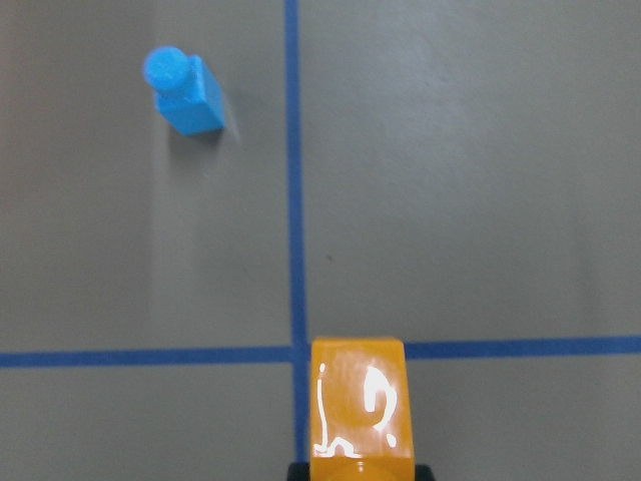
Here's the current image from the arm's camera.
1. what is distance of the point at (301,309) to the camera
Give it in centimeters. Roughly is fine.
Looks like 29 centimeters.
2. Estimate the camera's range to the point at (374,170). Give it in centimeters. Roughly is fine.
Its depth is about 30 centimeters.
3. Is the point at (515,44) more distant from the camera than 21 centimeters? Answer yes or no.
yes
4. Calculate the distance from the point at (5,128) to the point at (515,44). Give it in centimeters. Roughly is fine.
It comes to 36 centimeters.
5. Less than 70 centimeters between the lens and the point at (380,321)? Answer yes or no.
yes
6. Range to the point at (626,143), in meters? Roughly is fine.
Depth: 0.28 meters.
